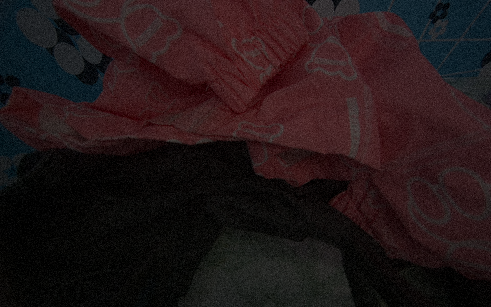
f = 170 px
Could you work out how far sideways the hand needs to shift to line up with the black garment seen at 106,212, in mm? Left 137 mm
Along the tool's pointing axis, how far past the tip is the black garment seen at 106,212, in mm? 55 mm
